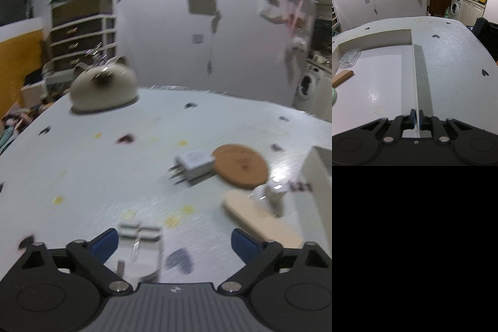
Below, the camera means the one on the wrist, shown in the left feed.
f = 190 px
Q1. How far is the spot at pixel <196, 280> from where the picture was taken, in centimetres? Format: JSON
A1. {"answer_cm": 16.2}

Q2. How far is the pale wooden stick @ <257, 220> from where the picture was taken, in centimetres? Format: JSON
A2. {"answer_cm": 19.9}

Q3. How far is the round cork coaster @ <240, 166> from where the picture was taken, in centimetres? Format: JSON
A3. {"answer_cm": 27.7}

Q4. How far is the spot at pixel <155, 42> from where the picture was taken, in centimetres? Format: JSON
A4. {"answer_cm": 94.3}

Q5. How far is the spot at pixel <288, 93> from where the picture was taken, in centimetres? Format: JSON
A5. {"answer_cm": 97.5}

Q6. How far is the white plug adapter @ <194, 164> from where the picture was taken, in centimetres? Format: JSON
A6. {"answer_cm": 25.6}

